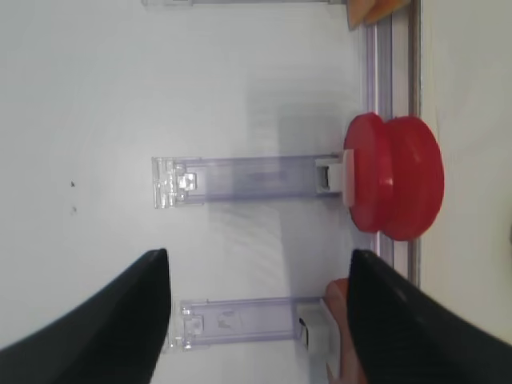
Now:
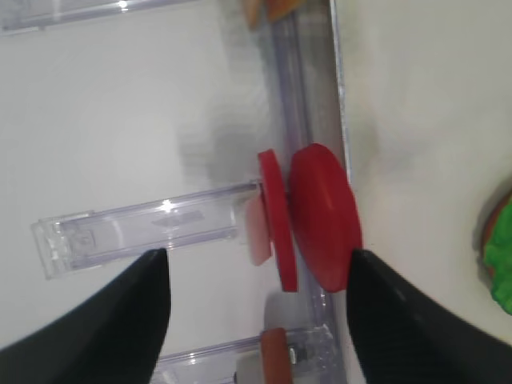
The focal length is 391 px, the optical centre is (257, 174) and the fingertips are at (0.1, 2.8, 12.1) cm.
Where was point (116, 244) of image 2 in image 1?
[212, 189]
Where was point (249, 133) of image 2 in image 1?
[335, 114]
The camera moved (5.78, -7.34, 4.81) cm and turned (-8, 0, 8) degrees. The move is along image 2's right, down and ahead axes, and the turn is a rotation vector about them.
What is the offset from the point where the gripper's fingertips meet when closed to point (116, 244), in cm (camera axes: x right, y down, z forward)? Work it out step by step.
Match in image 1: (212, 189)
Lens distortion: small
Corrected for the turn = (212, 189) rotated by (8, 0, -8) degrees = (211, 141)
Shift in y = 141 - 244 = -103 px
Pixels from centre = 141 - 174 = -33 px
Depth = (focal length * move down - pixels from centre * move ahead) / shift = (391 * (-7.34) - (-33) * 4.81) / (-103) = (-2869.94 - (-158.73)) / (-103) = -2711.21 / (-103) = 26.3 cm
Right of the camera = (x - centre x) * depth / focal length = (116 - 257) * 26.3 / 391 = -9.5 cm
Down from the camera = (y - centre y) * depth / focal length = (244 - 174) * 26.3 / 391 = 4.7 cm
From the fingertips = (right, down, depth) - fingertips = (-9.5, 4.7, 26.3) - (0.1, 2.8, 12.1) = (-9.6, 1.9, 14.2) cm
Is that point where the fingertips would close? no
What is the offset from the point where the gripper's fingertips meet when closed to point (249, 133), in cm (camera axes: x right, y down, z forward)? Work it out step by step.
Match in image 1: (335, 114)
Lens distortion: small
Corrected for the turn = (335, 114) rotated by (8, 0, -8) degrees = (324, 46)
Shift in y = 46 - 133 = -87 px
Pixels from centre = 46 - 174 = -128 px
Depth = (focal length * move down - pixels from centre * move ahead) / shift = (391 * (-7.34) - (-128) * 4.81) / (-87) = (-2869.94 - (-615.68)) / (-87) = -2254.26 / (-87) = 25.9 cm
Right of the camera = (x - centre x) * depth / focal length = (249 - 257) * 25.9 / 391 = -0.5 cm
Down from the camera = (y - centre y) * depth / focal length = (133 - 174) * 25.9 / 391 = -2.7 cm
From the fingertips = (right, down, depth) - fingertips = (-0.5, -2.7, 25.9) - (0.1, 2.8, 12.1) = (-0.6, -5.5, 13.8) cm
Is that point where the fingertips would close? no
